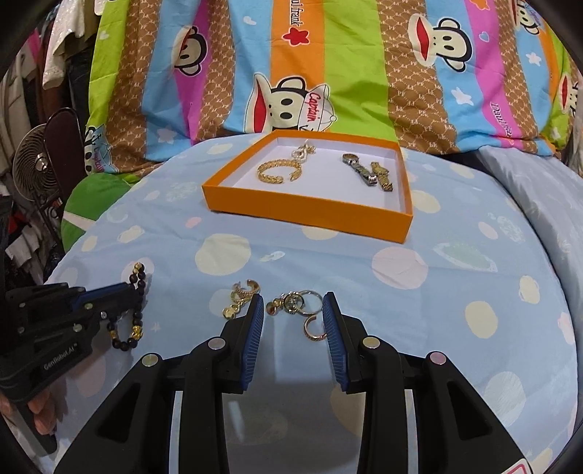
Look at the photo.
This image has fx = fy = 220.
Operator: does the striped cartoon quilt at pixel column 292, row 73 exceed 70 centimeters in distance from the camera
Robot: No
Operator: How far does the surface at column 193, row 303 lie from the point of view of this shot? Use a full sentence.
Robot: The surface at column 193, row 303 has a depth from the camera of 16 centimeters.
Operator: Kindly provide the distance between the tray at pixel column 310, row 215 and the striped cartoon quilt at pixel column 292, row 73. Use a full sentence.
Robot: Taking depth into account, the tray at pixel column 310, row 215 and the striped cartoon quilt at pixel column 292, row 73 are 44 centimeters apart.
